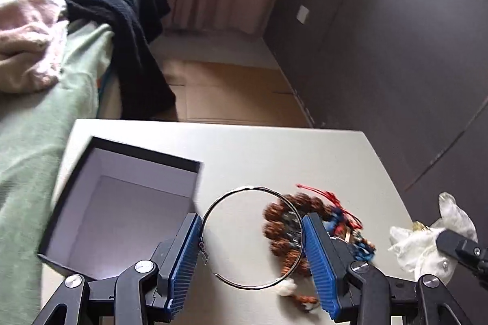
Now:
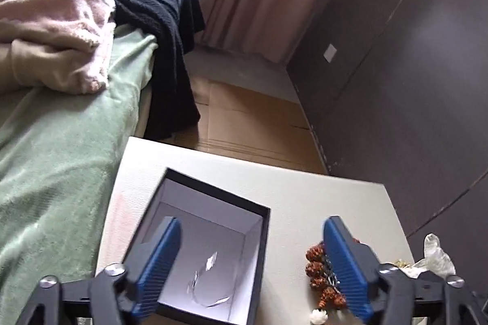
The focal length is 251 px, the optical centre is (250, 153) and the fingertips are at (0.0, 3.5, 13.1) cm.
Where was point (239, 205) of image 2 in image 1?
[174, 164]
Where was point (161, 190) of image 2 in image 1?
[95, 161]
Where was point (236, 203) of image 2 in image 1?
[171, 163]
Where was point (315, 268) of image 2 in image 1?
[273, 228]
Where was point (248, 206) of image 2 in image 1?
[182, 165]
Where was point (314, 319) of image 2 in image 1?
[279, 290]
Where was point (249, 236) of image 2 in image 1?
[191, 199]
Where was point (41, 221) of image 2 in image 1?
[1, 213]
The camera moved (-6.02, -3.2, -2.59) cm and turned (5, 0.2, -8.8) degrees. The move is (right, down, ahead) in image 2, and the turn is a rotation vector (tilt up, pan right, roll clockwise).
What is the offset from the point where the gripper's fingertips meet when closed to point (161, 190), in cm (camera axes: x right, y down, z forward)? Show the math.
Match in image 1: (95, 161)
Lens distortion: too large to triangulate
Estimated depth ≈ 21.7 cm
Right of the camera ≈ -8.1 cm
Down from the camera ≈ 3.4 cm
From the fingertips = (right, down, depth) - fingertips = (-8.1, 3.4, 21.7) - (0.0, 3.5, 13.1) = (-8.1, -0.1, 8.6) cm
Between the fingers? no
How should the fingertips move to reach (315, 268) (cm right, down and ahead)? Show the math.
Match in image 1: (273, 228)
Lens distortion: too large to triangulate
Estimated depth ≈ 23.8 cm
Right of the camera ≈ 6.8 cm
Down from the camera ≈ 12.1 cm
From the fingertips = (right, down, depth) - fingertips = (6.8, 12.1, 23.8) - (0.0, 3.5, 13.1) = (6.8, 8.6, 10.7) cm
Between the fingers? no
